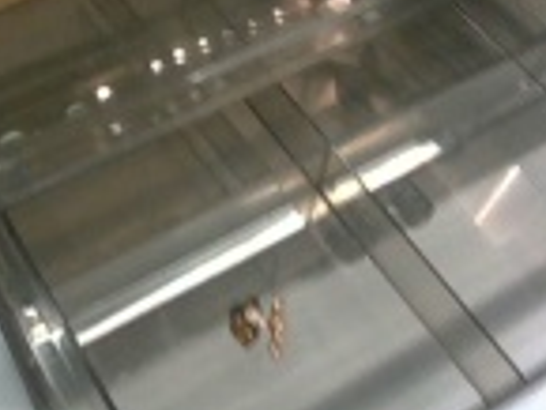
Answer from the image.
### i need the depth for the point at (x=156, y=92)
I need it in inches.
I'd estimate 6.8 in.

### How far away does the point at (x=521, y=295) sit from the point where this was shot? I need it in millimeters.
Maybe 273 mm.

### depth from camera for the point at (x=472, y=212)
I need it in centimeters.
It's about 28.9 cm away.

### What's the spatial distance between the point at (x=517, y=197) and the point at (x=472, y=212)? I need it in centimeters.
~1.8 cm

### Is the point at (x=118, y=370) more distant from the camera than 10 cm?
yes

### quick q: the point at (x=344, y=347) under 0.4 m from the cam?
yes

